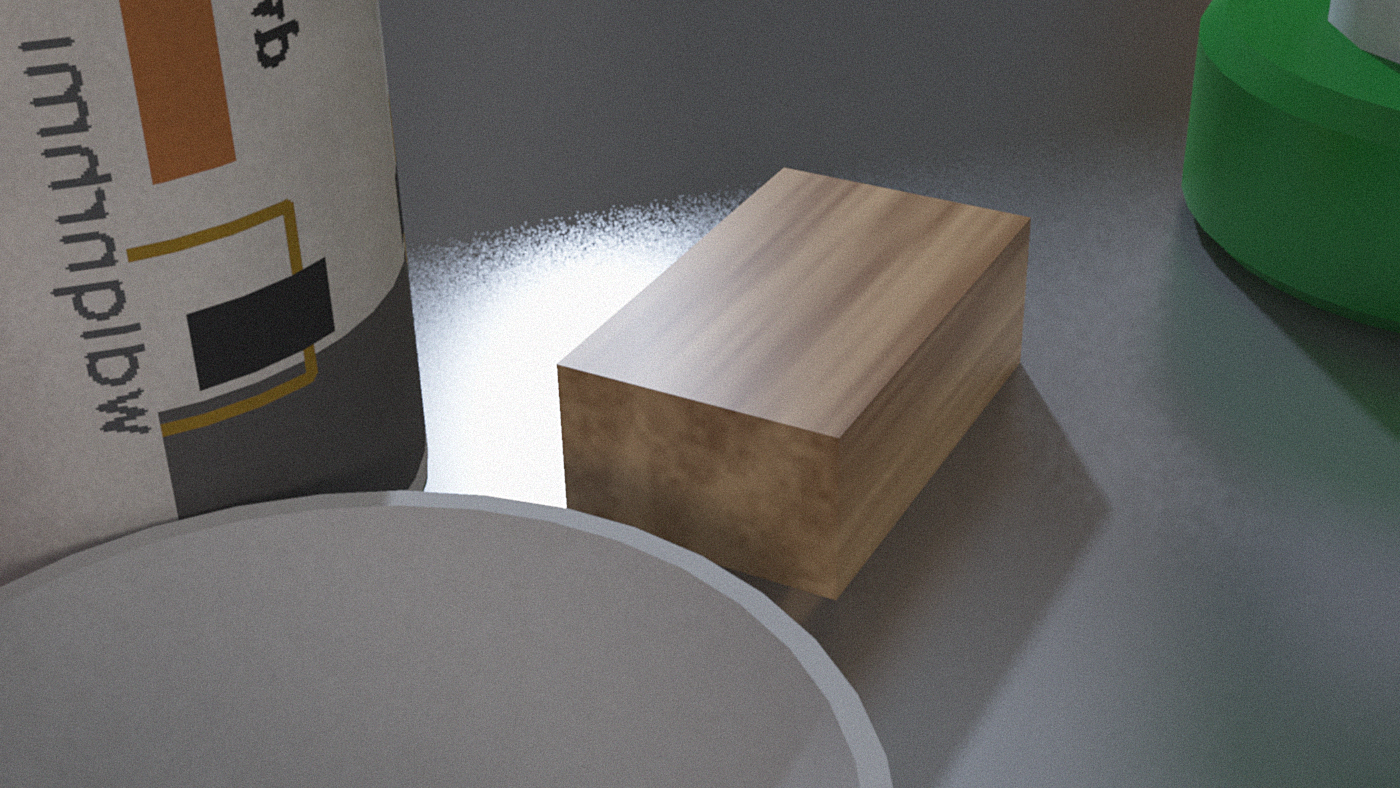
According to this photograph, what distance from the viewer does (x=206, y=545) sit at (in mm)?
217

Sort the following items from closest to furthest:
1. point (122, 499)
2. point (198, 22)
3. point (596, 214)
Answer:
point (198, 22) < point (122, 499) < point (596, 214)

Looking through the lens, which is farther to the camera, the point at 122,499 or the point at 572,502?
the point at 572,502

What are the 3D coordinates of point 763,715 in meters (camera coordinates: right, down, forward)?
(0.006, 0.032, 0.197)

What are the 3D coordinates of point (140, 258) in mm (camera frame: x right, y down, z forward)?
(-58, -14, 204)

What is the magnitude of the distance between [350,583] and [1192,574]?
104 millimetres

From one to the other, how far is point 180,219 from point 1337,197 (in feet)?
0.561

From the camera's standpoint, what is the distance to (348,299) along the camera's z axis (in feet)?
0.742

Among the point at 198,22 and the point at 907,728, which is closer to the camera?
the point at 198,22

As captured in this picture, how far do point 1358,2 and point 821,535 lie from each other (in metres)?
0.131

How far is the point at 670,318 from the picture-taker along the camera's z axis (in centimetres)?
25.5

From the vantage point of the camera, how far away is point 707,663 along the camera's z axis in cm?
20.5

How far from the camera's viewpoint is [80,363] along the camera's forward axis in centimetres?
20.8

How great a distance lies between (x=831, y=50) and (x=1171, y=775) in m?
0.218

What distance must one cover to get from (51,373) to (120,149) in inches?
1.05

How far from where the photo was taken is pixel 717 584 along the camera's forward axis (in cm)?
20.6

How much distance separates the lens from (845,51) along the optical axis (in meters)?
0.399

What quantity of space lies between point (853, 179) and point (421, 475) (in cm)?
12.1

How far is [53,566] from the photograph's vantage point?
0.694 ft

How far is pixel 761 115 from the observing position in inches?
14.63

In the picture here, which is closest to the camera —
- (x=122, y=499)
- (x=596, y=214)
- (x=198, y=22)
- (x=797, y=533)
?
(x=198, y=22)

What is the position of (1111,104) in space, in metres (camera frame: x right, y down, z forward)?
(0.078, -0.055, 0.372)

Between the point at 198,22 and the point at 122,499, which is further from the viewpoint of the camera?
the point at 122,499
